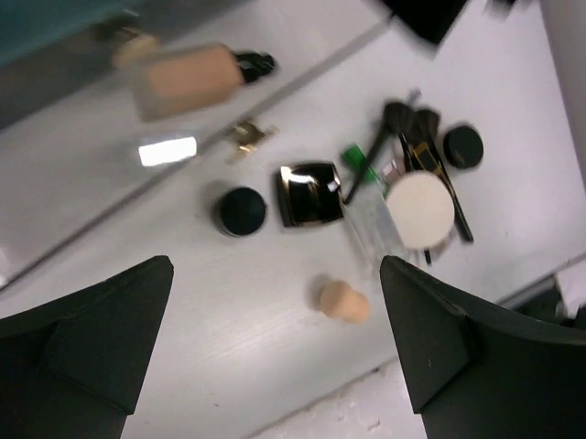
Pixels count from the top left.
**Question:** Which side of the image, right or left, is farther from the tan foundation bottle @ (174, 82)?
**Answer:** right

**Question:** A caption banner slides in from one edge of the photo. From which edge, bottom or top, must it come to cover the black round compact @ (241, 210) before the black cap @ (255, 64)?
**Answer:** bottom

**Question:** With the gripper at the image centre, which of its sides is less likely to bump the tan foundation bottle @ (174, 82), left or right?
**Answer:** right

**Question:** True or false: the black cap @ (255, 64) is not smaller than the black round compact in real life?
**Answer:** false

